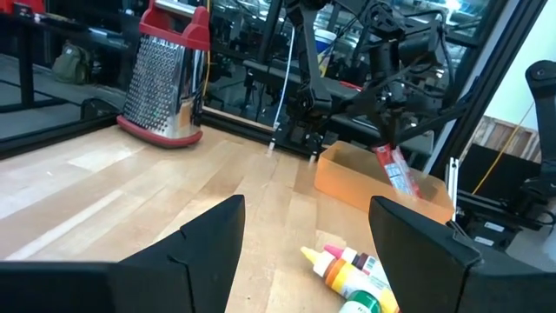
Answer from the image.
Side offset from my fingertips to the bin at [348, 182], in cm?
11.8 cm right.

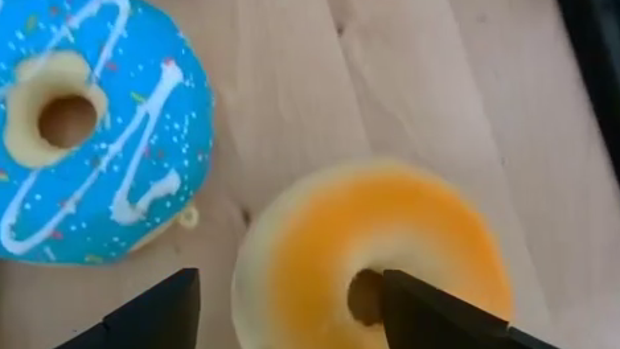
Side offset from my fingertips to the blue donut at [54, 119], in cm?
7.2 cm left.

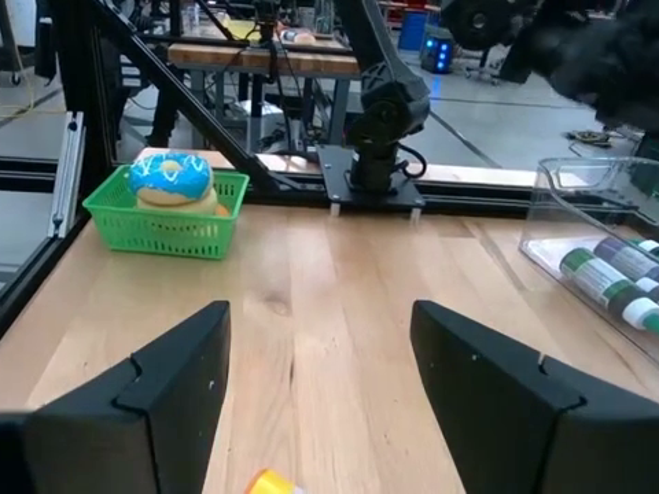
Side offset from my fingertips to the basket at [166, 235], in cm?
12.7 cm left.

